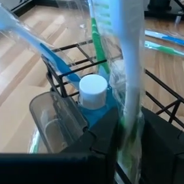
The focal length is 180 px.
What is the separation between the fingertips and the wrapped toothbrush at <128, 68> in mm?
41 millimetres
